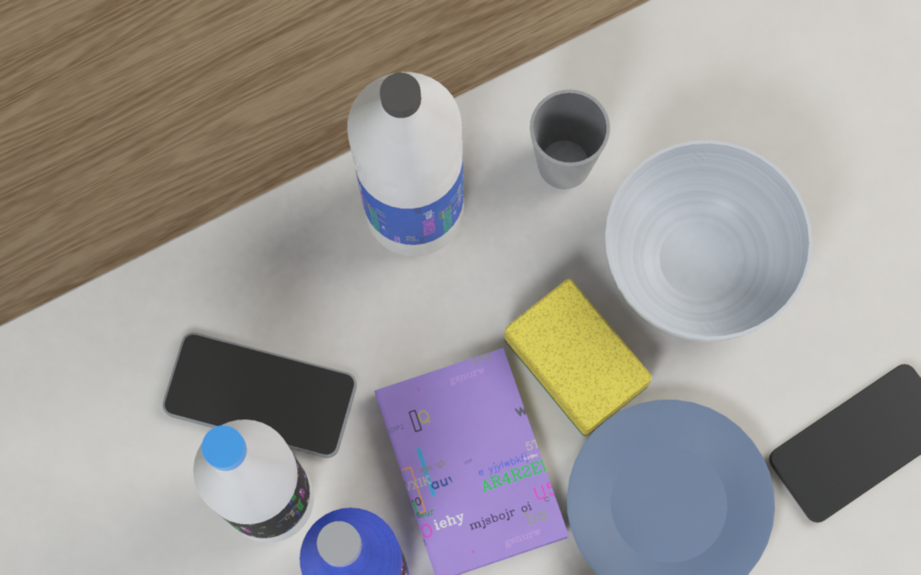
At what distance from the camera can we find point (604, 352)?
62.09 inches

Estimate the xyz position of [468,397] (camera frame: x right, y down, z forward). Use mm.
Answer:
(7, 94, 1591)

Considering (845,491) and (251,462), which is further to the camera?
(845,491)

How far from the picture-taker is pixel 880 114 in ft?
5.46

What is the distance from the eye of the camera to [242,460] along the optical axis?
4.292ft

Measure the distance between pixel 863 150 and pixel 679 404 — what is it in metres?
0.29

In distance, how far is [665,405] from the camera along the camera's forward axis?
158.7 centimetres

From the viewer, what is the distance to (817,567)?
1573 mm

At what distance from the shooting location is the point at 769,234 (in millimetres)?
1620

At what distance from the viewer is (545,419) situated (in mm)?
1604

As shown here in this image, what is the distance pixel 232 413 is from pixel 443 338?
7.64 inches

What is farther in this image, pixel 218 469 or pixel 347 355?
pixel 347 355

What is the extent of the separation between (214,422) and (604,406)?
13.25 inches

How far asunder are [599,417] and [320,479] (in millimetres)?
246

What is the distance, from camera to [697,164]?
161.4 cm

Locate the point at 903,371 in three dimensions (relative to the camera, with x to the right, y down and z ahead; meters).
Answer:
(0.383, 0.073, 1.603)

